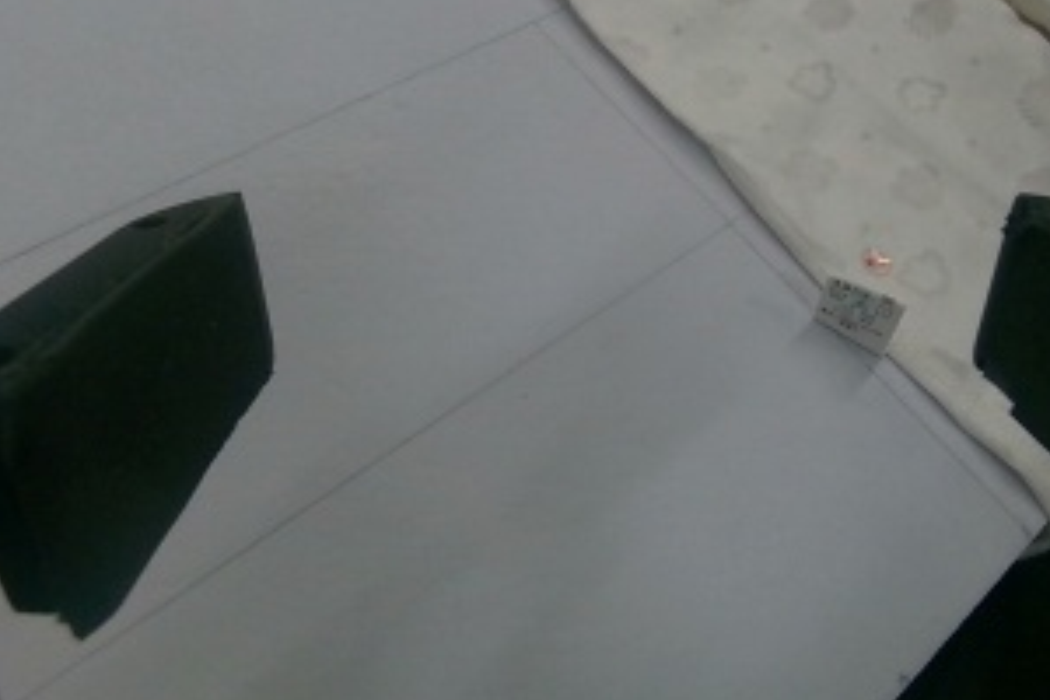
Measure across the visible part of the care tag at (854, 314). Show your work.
Physical size ≈ 1.9 cm
Endpoints: (821, 301), (896, 331)
Apparent size = √((896 - 821)² + (331 - 301)²) = 81 px
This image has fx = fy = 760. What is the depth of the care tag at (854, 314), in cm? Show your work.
Depth = focal length × physical size / apparent size = 760 × 1.9 / 81 = 17.8 cm
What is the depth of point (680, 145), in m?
0.225
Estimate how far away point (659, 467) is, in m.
0.177
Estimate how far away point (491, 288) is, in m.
0.194
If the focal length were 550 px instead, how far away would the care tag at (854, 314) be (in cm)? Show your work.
Depth = focal length × physical size / apparent size = 550 × 1.9 / 81 = 12.9 cm
